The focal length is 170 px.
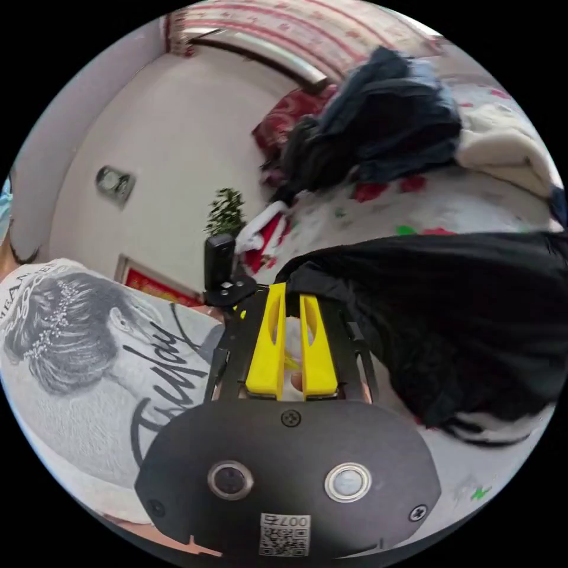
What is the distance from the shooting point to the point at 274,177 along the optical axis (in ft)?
3.78

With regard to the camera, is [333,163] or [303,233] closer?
[333,163]

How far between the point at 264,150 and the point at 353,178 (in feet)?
3.91

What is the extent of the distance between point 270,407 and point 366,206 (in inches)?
22.46

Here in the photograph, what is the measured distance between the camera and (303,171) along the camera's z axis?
64.0 cm

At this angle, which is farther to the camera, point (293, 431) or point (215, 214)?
point (215, 214)

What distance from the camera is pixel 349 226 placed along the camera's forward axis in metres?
0.48

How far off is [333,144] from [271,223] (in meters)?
0.52

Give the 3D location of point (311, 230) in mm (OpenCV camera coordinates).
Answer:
(110, -248, 674)

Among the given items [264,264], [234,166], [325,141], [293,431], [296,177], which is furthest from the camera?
[234,166]

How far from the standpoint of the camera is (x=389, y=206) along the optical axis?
380mm

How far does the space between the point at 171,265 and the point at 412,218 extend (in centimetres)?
161.5

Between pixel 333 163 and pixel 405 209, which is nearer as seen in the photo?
pixel 405 209

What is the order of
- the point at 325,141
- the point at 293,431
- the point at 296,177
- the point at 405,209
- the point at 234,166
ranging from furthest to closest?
1. the point at 234,166
2. the point at 296,177
3. the point at 325,141
4. the point at 405,209
5. the point at 293,431

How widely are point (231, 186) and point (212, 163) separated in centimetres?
28.3

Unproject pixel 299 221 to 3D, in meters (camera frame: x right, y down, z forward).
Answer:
(0.073, -0.345, 0.811)

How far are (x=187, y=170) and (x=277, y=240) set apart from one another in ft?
3.55

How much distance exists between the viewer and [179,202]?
1111 mm

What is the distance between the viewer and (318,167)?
0.59m

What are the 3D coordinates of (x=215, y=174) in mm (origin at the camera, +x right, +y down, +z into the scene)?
(-625, -1026, 1206)

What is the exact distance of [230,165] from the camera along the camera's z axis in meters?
1.25

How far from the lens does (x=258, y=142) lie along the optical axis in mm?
1237

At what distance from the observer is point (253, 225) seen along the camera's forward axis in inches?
33.70
